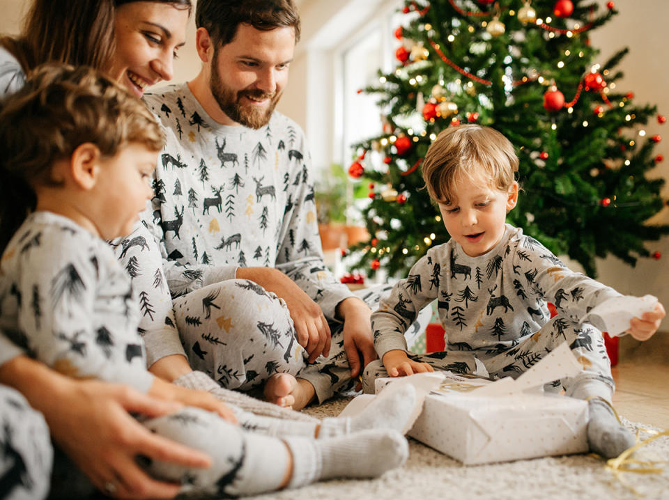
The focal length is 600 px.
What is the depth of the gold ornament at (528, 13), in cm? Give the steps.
Edge pixels: (526, 0), (526, 23)
True span ≈ 7.9 cm
Apparent span = 23 − 0 = 23 px
Depth = focal length × true span / apparent span = 600 × 7.9 / 23 = 206.1 cm
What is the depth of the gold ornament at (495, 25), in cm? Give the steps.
Edge pixels: (489, 21), (502, 34)
True span ≈ 6.4 cm
Apparent span = √((502 − 489)² + (34 − 21)²) = 18 px
Depth = focal length × true span / apparent span = 600 × 6.4 / 18 = 213.3 cm
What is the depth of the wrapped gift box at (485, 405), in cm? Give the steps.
Edge pixels: (408, 431), (587, 409)
True span ≈ 28.7 cm
Apparent span = √((587 − 408)² + (431 − 409)²) = 180 px
Depth = focal length × true span / apparent span = 600 × 28.7 / 180 = 95.7 cm
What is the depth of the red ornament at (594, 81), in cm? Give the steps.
Edge pixels: (583, 83), (606, 83)
True span ≈ 7.5 cm
Apparent span = 606 − 583 = 23 px
Depth = focal length × true span / apparent span = 600 × 7.5 / 23 = 195.7 cm
